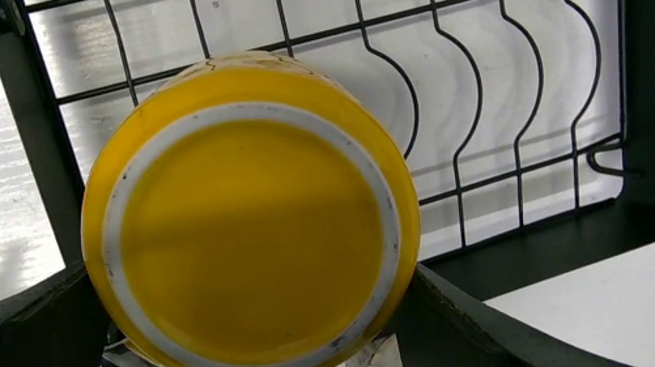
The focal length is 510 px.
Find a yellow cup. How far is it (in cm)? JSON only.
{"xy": [252, 214], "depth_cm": 11.7}
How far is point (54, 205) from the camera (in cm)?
18.3
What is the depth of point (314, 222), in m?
0.118
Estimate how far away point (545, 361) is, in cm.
7.5
